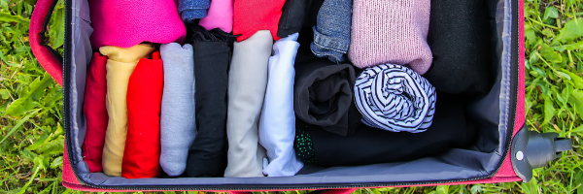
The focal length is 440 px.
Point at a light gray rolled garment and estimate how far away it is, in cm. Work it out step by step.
Location: (246, 104)
Edge pixels: (240, 176), (254, 34)
Apparent size = sqrt((254 - 240)^2 + (176 - 34)^2) = 143 px
Real size: about 20.0 cm
Distance = focal length * real size / apparent size = 440 * 20.0 / 143 = 61.5 cm
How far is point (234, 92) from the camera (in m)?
0.61
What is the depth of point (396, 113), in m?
0.63
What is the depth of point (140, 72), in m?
0.60
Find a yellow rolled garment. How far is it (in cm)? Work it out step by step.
Location: (118, 101)
Edge pixels: (110, 175), (124, 48)
Apparent size = sqrt((124 - 110)^2 + (175 - 48)^2) = 128 px
Real size: about 17.7 cm
Distance = focal length * real size / apparent size = 440 * 17.7 / 128 = 60.8 cm
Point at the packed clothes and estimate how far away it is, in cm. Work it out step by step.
Location: (210, 103)
Edge pixels: (206, 175), (212, 31)
Apparent size = sqrt((212 - 206)^2 + (175 - 31)^2) = 144 px
Real size: about 20.2 cm
Distance = focal length * real size / apparent size = 440 * 20.2 / 144 = 61.7 cm
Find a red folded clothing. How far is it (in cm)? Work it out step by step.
Location: (144, 119)
Edge pixels: (138, 177), (154, 51)
Apparent size = sqrt((154 - 138)^2 + (177 - 51)^2) = 127 px
Real size: about 17.5 cm
Distance = focal length * real size / apparent size = 440 * 17.5 / 127 = 60.6 cm
